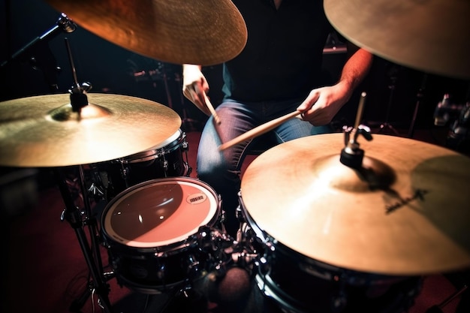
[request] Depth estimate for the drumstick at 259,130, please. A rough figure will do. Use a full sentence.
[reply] The drumstick at 259,130 lies at roughly 84 cm from the camera.
